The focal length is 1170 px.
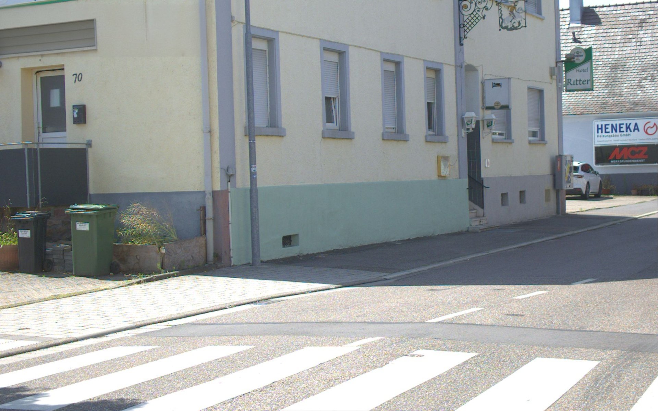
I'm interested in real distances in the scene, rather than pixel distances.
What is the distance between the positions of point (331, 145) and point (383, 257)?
2.41 m

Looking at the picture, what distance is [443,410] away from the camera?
7.34m

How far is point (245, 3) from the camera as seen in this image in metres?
19.1

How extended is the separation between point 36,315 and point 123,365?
4188mm

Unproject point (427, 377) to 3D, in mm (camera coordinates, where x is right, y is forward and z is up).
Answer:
(730, 8531, -1275)

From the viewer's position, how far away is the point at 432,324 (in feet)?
37.4

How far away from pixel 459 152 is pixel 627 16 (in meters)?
33.1

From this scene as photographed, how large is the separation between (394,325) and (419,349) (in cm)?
174

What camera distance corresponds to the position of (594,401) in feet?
25.1

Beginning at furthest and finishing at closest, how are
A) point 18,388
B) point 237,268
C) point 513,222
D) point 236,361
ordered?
point 513,222 > point 237,268 > point 236,361 > point 18,388

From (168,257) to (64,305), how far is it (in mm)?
3399

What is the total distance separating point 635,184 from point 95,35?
38545 mm

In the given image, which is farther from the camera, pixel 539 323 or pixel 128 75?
pixel 128 75

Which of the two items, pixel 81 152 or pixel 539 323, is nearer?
pixel 539 323

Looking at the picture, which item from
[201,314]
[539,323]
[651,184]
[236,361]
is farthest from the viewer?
[651,184]

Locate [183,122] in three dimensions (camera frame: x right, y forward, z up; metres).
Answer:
(-2.32, 18.93, 1.27)

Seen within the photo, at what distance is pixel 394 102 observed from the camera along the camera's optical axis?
24.4 metres

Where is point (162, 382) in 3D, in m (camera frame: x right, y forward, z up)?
(-1.22, 8.72, -1.34)

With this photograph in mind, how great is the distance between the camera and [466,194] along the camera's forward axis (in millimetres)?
27619

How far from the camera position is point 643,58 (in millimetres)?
55400

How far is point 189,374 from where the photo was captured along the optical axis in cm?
901

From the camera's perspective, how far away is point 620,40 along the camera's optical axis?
56695 mm

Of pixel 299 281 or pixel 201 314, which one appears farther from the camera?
pixel 299 281
